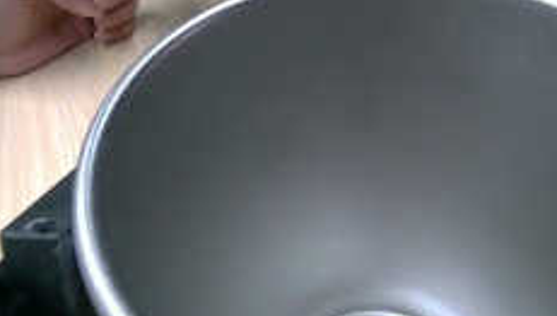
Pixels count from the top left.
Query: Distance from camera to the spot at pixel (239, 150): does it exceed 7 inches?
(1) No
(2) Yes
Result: (1) No
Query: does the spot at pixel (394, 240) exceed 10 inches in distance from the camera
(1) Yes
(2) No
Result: (2) No
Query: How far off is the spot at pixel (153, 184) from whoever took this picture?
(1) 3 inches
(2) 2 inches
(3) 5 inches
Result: (1) 3 inches
